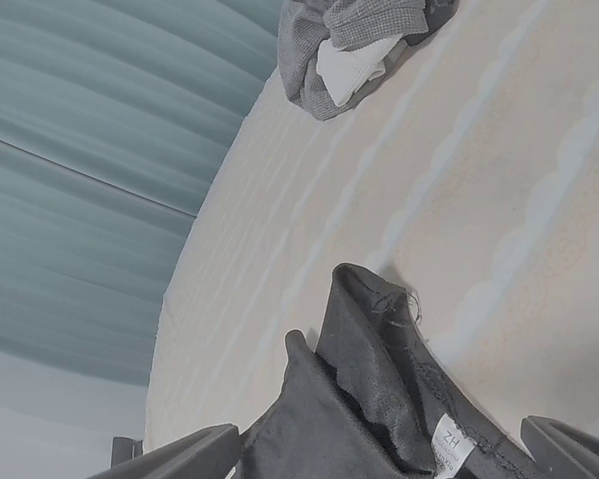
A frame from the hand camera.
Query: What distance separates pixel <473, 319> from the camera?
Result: Estimated at 4.6 inches.
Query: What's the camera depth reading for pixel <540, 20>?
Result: Close to 5.2 inches.
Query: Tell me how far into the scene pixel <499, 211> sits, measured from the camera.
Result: Looks like 4.8 inches.
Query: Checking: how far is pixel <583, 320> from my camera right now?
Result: 2.9 inches or so.
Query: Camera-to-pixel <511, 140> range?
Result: Around 5.0 inches.
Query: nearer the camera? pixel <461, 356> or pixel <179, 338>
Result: That's pixel <461, 356>.
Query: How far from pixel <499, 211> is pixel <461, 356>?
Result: 2.7 inches
